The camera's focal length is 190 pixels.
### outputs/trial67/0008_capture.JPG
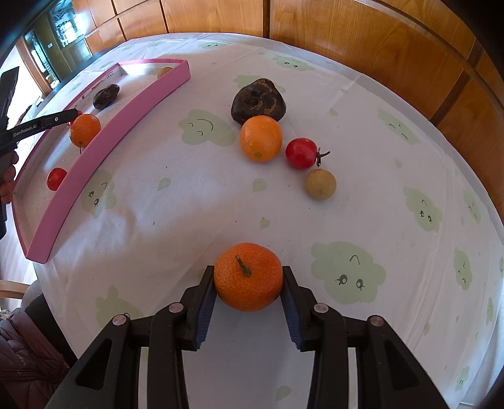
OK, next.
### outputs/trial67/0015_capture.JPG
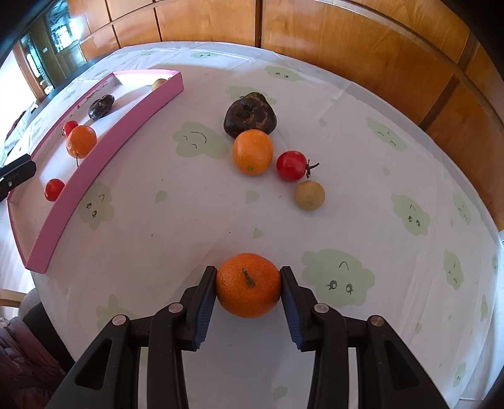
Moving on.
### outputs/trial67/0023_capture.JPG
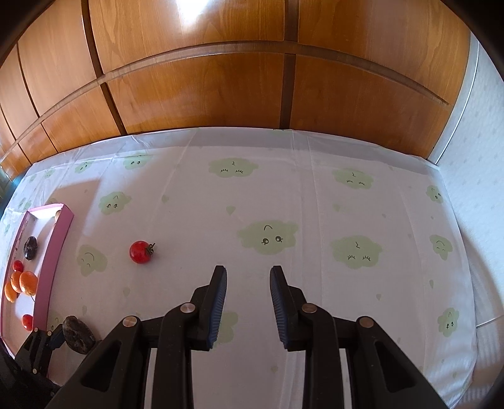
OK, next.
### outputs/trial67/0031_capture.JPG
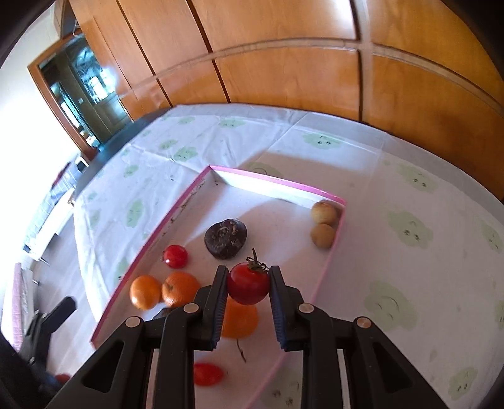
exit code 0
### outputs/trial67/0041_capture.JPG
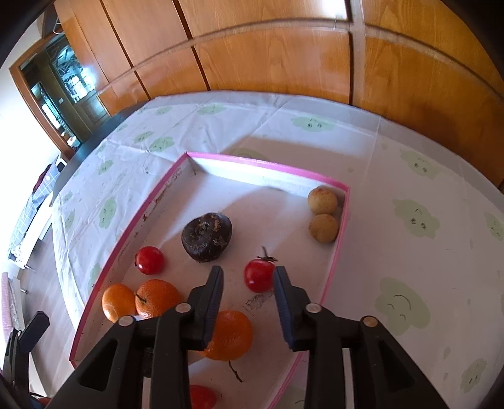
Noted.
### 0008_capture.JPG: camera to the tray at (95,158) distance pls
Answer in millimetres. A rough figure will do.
142 mm, roughly.

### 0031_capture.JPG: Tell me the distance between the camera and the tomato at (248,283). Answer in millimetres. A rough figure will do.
104 mm.

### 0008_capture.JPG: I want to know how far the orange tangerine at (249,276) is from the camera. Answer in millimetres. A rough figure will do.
It's about 91 mm away.

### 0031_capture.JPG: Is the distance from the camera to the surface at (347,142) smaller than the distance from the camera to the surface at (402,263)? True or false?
false

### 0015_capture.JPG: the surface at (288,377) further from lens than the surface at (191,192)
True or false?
false

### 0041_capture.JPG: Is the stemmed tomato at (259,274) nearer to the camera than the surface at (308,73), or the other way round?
The stemmed tomato at (259,274).

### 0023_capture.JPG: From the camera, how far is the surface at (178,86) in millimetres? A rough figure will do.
282 mm or so.

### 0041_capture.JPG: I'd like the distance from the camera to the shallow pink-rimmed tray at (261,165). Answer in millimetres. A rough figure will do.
Estimated at 180 mm.

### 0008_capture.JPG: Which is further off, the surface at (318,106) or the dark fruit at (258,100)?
The more distant is the surface at (318,106).

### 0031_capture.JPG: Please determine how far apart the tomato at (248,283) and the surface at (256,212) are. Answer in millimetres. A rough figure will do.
132 mm or so.

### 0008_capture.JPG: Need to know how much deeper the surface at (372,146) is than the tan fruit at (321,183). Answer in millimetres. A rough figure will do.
It's 35 mm deeper.

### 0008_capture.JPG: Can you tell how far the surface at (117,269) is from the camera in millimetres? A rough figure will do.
It's 121 mm away.

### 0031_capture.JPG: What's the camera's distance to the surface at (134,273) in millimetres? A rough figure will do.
Its depth is about 197 mm.

